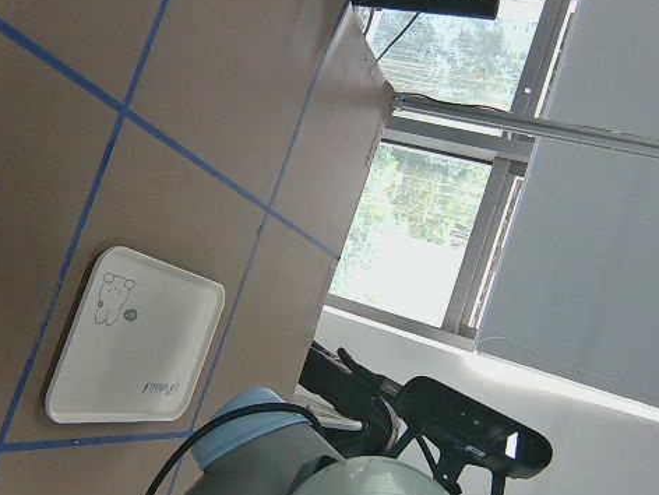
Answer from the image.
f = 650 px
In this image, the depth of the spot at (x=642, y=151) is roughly 4 ft.
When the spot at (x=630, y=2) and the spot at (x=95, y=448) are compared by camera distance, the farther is the spot at (x=630, y=2).
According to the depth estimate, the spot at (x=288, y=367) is 5 ft from the camera.
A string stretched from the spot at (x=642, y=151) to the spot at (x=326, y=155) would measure 2 ft.
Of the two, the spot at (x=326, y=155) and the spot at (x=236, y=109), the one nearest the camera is the spot at (x=236, y=109).
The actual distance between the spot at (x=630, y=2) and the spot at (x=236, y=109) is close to 6 ft.
